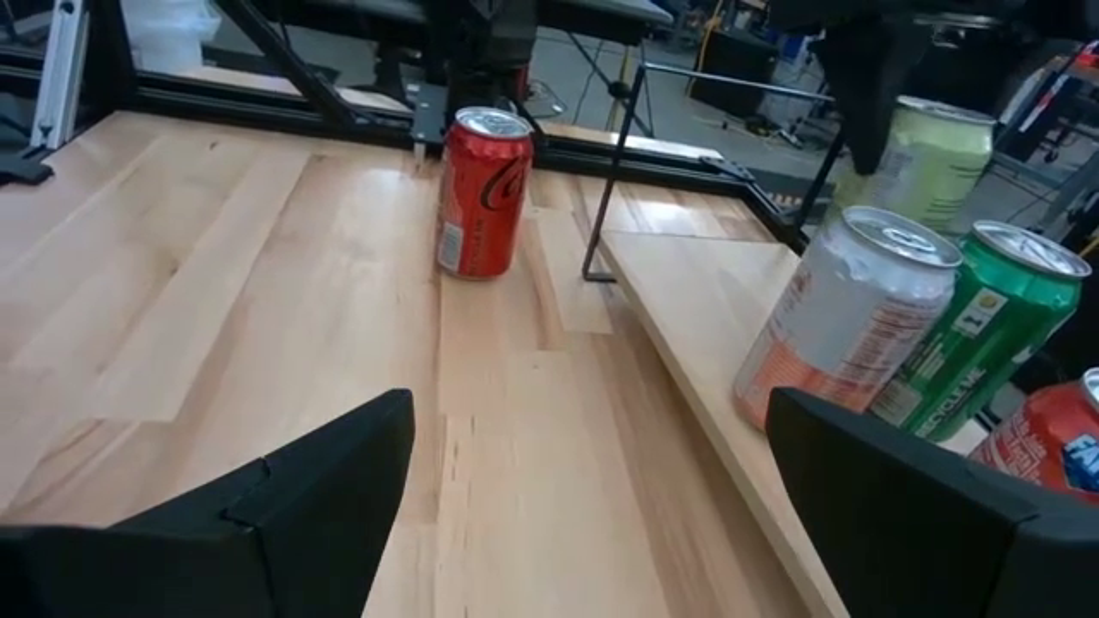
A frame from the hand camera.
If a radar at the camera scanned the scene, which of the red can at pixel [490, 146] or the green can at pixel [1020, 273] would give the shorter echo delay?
The green can
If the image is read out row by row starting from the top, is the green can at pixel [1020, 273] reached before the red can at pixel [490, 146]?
No
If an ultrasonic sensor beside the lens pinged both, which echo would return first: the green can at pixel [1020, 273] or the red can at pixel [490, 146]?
The green can
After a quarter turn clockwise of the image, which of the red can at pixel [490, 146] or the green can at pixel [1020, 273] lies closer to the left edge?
The green can
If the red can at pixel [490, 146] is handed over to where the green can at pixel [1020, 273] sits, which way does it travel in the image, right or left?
Right
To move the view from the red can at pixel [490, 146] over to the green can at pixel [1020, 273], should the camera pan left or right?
Right
